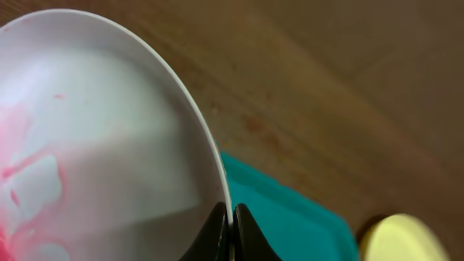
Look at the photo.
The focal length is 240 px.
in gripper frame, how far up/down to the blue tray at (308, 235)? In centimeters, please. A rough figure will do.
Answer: It's 14 centimeters down.
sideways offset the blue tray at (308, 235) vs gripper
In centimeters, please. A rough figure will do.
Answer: For the blue tray at (308, 235): 8 centimeters right.
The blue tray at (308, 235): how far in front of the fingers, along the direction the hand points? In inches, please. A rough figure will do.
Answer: The blue tray at (308, 235) is 4 inches ahead.
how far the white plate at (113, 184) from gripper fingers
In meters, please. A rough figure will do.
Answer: Around 0.06 meters to the white plate at (113, 184).
